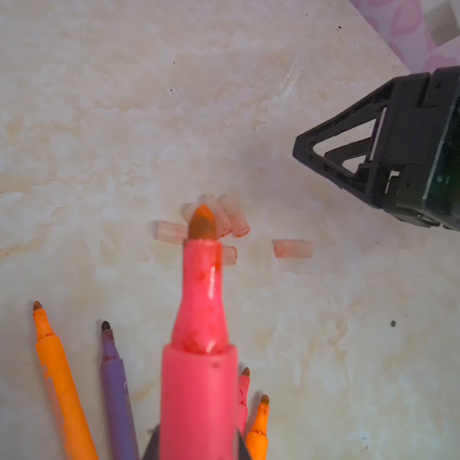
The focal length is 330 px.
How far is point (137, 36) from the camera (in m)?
0.393
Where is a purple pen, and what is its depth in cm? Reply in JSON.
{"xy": [122, 431], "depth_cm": 19.9}
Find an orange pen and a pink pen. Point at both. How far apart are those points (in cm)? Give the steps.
Orange pen: at (56, 371), depth ≈ 20.3 cm
Pink pen: at (201, 359), depth ≈ 6.4 cm
Offset across the image ≈ 9.8 cm
Depth offset = 20.3 - 6.4 = 13.9 cm
Total distance = √(offset across the image² + depth offset²) = √(9.8² + 13.9²) = 17.0 cm
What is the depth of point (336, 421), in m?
0.256
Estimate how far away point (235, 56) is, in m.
0.435
